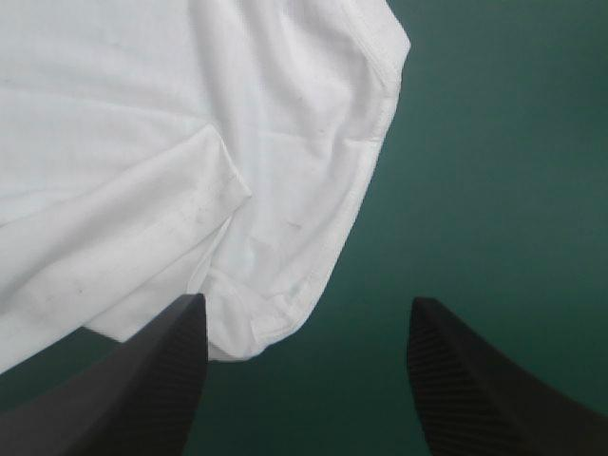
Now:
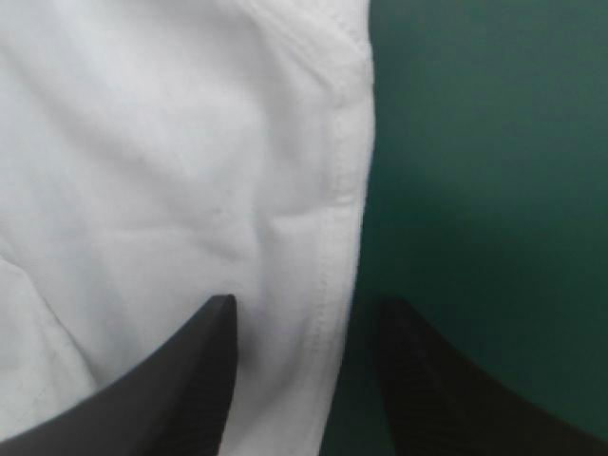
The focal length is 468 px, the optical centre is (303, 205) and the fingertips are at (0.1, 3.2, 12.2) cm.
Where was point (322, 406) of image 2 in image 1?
[339, 241]
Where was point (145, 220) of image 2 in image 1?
[285, 129]
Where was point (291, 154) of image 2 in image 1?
[362, 111]
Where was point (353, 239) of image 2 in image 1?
[375, 157]
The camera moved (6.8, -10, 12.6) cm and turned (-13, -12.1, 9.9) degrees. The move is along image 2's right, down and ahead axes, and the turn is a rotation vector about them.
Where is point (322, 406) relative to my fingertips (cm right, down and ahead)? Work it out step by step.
Match in image 1: (339, 241)
Lens distortion: small
Without the rotation = (339, 241) rotated by (13, 12.1, -9.9) degrees = (439, 118)
Parallax in y = 118 - 406 = -288 px
Pixels from centre = 118 - 205 = -87 px
Depth = (focal length * move down - pixels from centre * move ahead) / parallax = (468 * (-10) - (-87) * 12.6) / (-288) = (-4680 - (-1096.2)) / (-288) = -3583.8 / (-288) = 12.4 cm
Right of the camera = (x - centre x) * depth / focal length = (322 - 303) * 12.4 / 468 = 0.5 cm
Down from the camera = (y - centre y) * depth / focal length = (406 - 205) * 12.4 / 468 = 5.3 cm
Offset = (right, down, depth) - fingertips = (0.5, 5.3, 12.4) - (0.1, 3.2, 12.2) = (0.4, 2.1, 0.2) cm
Between the fingers? no
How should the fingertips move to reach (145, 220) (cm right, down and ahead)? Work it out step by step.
Match in image 1: (285, 129)
Lens distortion: small
Without the rotation = (285, 129) rotated by (13, 12.1, -9.9) degrees = (363, 8)
Parallax in x = 363 - 145 = 218 px
Pixels from centre = 363 - 303 = 60 px
Depth = (focal length * move right - pixels from centre * move ahead) / parallax = (468 * 6.8 - 60 * 12.6) / 218 = (3182.4 - 756) / 218 = 2426.4 / 218 = 11.1 cm
Right of the camera = (x - centre x) * depth / focal length = (145 - 303) * 11.1 / 468 = -3.7 cm
Down from the camera = (y - centre y) * depth / focal length = (220 - 205) * 11.1 / 468 = 0.4 cm
Offset = (right, down, depth) - fingertips = (-3.7, 0.4, 11.1) - (0.1, 3.2, 12.2) = (-3.8, -2.8, -1.1) cm
Between the fingers? no
